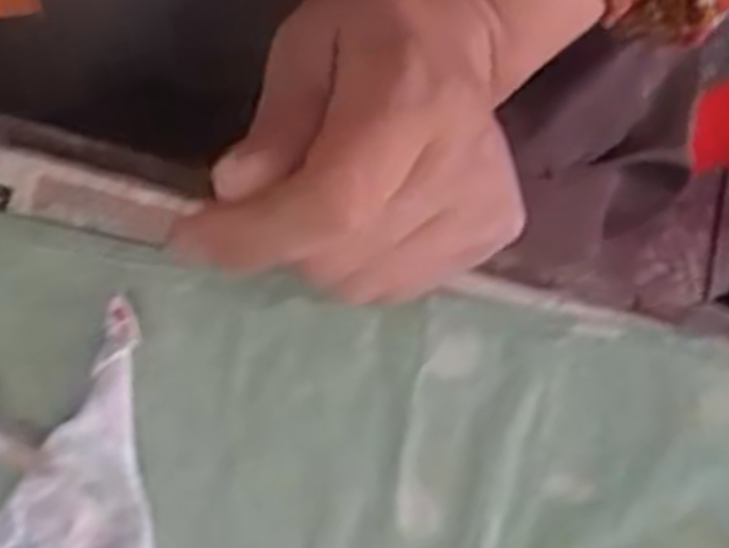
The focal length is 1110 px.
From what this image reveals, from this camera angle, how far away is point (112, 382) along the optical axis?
31.1cm

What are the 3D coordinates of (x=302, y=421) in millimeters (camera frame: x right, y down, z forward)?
(-19, 43, 328)

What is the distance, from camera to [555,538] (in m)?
0.334

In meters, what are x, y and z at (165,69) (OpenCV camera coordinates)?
(-0.089, -0.092, 0.491)

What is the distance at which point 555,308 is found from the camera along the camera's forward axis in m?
0.352

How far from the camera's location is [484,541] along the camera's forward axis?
0.330 meters

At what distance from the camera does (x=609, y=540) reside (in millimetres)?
336

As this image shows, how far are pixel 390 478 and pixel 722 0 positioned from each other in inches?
7.59

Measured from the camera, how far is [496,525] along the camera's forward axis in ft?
1.086

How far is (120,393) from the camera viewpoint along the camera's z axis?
31.0cm

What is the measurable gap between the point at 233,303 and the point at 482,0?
0.119 meters

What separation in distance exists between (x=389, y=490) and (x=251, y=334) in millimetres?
60

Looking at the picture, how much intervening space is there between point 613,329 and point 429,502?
0.076 metres

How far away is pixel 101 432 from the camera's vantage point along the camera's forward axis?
1.006ft

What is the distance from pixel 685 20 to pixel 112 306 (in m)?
0.217

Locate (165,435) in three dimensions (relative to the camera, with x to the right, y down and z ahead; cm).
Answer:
(-5.8, 4.7, 31.9)

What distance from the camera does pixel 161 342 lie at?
1.063 ft
